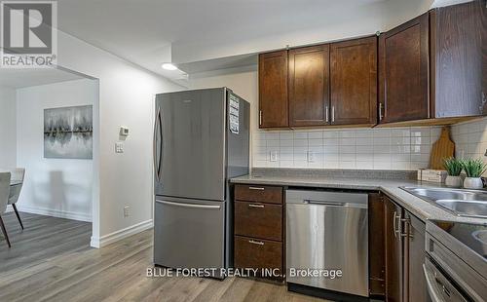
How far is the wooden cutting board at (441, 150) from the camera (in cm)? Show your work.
Edges: (446, 125), (440, 169)
True span ≈ 38.9 cm
Span in the image = sqrt((446 - 440)^2 + (169 - 125)^2) = 44 px
Focal length ≈ 250 px
Depth = focal length * true span / span in the image = 250 * 38.9 / 44 = 221.0 cm
